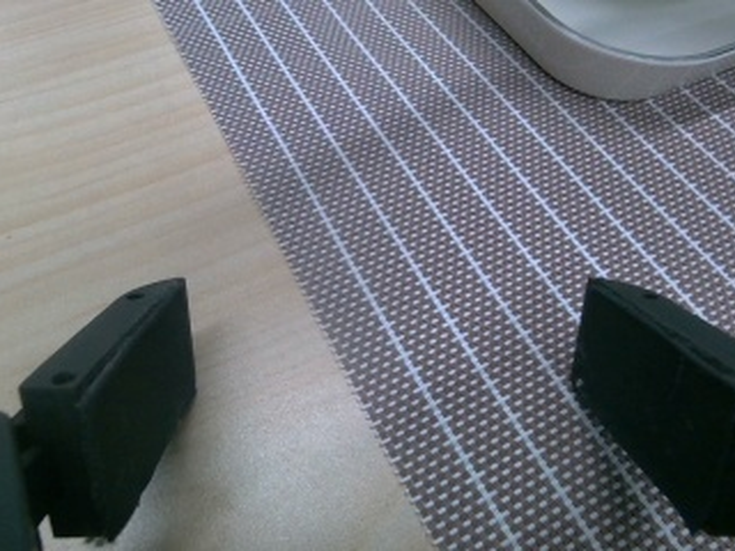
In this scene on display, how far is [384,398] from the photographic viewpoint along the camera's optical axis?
0.334 feet

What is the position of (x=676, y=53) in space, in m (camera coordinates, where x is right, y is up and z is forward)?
(0.097, 0.070, 0.161)

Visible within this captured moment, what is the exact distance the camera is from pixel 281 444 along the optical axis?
9.6cm

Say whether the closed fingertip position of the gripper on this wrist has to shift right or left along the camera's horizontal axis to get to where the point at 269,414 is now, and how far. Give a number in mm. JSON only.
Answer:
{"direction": "left", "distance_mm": 22}

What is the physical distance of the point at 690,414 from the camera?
68 millimetres

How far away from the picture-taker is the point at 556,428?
0.332ft

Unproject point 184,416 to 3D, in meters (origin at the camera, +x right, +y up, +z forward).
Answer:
(-0.037, -0.028, 0.097)

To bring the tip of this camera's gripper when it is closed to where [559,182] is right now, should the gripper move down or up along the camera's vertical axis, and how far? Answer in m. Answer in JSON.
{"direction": "up", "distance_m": 0.032}

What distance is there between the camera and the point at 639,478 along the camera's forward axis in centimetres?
9.7

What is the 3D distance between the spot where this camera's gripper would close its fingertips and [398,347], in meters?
0.01

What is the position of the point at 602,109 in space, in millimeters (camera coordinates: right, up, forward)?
(67, 48, 147)

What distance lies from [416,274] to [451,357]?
21 mm

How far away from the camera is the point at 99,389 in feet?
0.20

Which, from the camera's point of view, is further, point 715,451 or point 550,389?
point 550,389

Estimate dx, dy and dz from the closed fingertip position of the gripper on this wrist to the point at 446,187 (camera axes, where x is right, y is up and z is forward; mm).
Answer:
(18, 30, 15)

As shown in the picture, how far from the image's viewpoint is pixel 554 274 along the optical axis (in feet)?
0.39

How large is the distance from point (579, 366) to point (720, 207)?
66mm

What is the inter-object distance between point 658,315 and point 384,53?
0.11 m

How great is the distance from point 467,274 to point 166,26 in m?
0.12

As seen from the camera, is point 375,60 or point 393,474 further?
point 375,60

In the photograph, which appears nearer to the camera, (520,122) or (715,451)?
(715,451)

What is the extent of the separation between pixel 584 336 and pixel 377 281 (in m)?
0.04

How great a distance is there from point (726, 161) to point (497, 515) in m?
0.11

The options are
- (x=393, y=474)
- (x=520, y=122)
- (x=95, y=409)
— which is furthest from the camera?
(x=520, y=122)

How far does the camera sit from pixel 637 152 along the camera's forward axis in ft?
0.46

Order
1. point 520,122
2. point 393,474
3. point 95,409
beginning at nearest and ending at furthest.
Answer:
1. point 95,409
2. point 393,474
3. point 520,122

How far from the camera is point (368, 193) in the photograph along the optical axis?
12.7 centimetres
